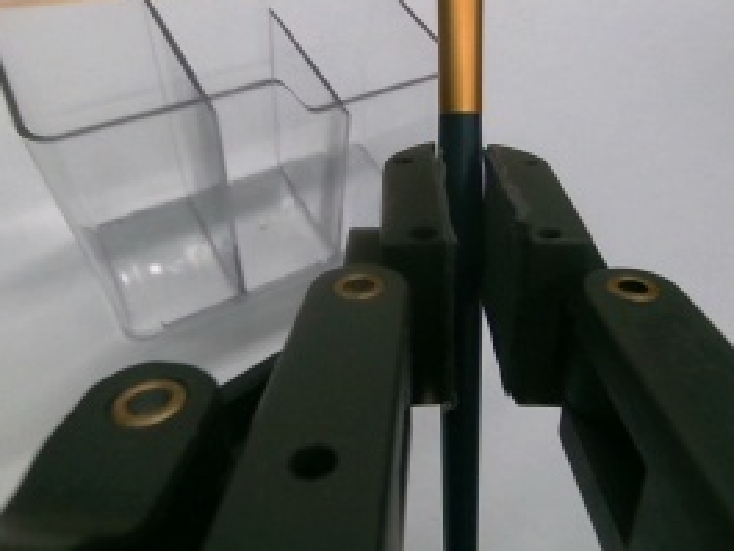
Quick one: pixel column 364, row 98 or the spoon seen at column 458, row 89, which is farther out from the camera? Answer in a sentence. Answer: Pixel column 364, row 98 sits farther back.
What's the distance from my viewpoint to pixel column 367, row 527? Answer in a sentence. Answer: It's about 4.8 cm away.
distance from pixel column 610, row 131 to the spoon seen at column 458, row 89? Tell me briefly. Answer: roughly 25.0 cm
Could you estimate how far pixel column 502, row 242 is from the camera? Answer in a sentence. Answer: I'd say 9.2 cm.
